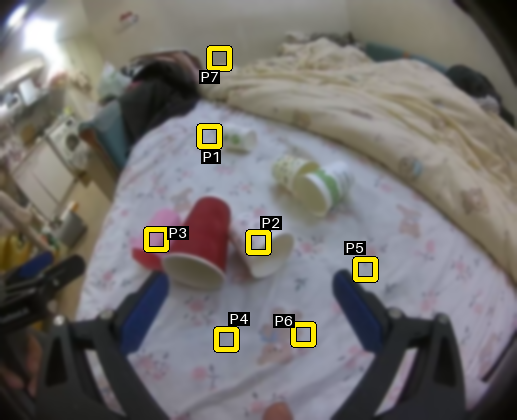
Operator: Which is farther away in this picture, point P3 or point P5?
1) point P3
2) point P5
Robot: 1
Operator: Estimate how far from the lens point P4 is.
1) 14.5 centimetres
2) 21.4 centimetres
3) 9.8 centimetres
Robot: 2
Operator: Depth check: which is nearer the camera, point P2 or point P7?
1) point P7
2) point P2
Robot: 2
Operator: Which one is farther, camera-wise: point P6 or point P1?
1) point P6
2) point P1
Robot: 2
